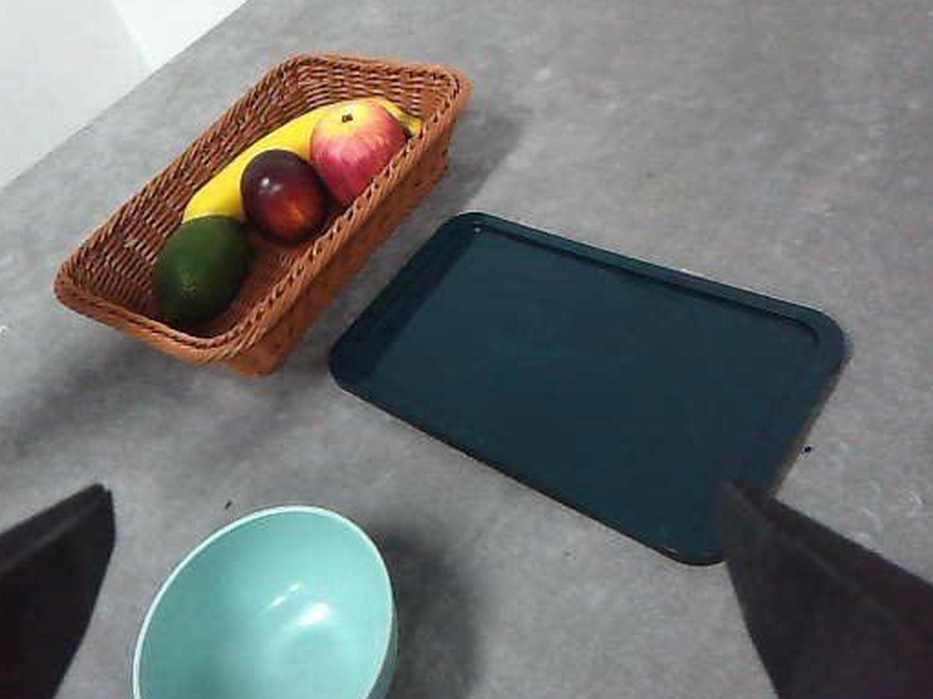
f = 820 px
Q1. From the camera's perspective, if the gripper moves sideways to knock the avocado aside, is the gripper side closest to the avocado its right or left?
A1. Left.

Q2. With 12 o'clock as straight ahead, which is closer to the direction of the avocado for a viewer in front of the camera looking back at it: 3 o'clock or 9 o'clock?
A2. 3 o'clock.

